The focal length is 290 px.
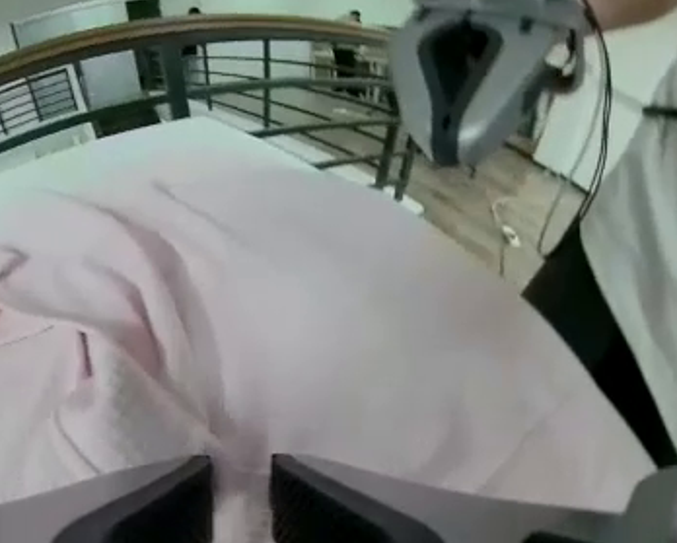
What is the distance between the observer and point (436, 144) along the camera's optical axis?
0.495 ft

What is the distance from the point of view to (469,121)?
0.470 feet

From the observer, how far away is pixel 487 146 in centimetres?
14.4

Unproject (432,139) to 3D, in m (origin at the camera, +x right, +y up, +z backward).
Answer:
(0.049, 0.066, -0.150)

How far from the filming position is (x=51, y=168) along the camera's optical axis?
0.923ft

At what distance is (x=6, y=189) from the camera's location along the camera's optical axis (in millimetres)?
227

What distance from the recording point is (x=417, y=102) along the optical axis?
156 mm

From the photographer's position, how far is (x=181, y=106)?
28.64 inches

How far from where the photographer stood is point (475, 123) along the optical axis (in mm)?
142

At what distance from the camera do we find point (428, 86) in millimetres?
146
